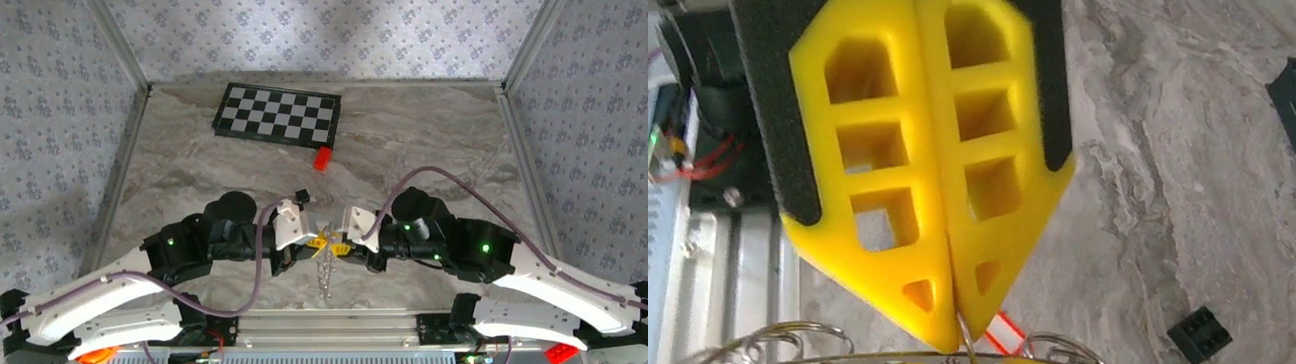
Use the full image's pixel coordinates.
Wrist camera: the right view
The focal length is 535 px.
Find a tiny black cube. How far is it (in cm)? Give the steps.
Pixel: (1199, 333)
Edge pixels: (1180, 350), (1217, 322)
Size in the image = √((1217 − 1180)² + (350 − 322)²) = 46 px
True size ≈ 3.5 cm
Depth = focal length × true size / size in the image = 535 × 3.5 / 46 = 40.7 cm
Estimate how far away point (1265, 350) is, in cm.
41.4
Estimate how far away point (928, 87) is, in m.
0.084
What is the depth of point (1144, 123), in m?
0.537
